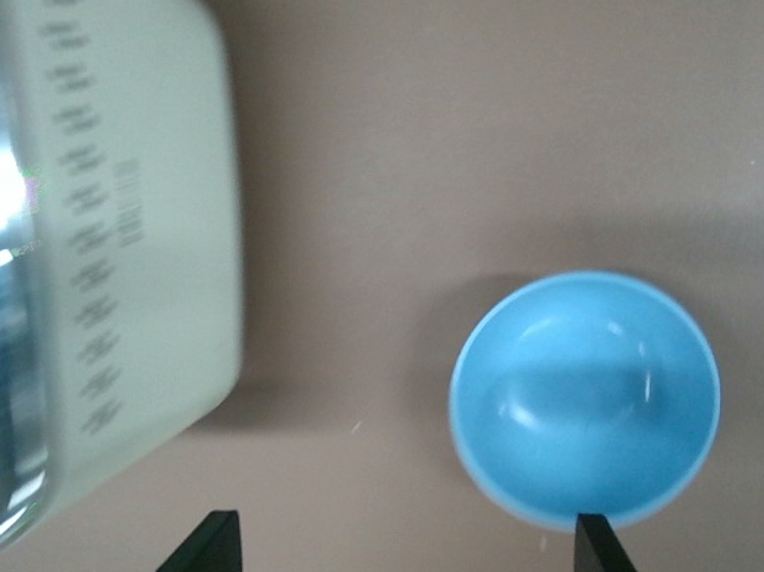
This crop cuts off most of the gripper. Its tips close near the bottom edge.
How much further along its pointing direction must the tool tip go to reach the level of the blue bowl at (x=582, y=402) in cm?
16.2
What's the horizontal offset of the blue bowl from the tool tip in this view in cm? Use signs: + is left.
-9.0
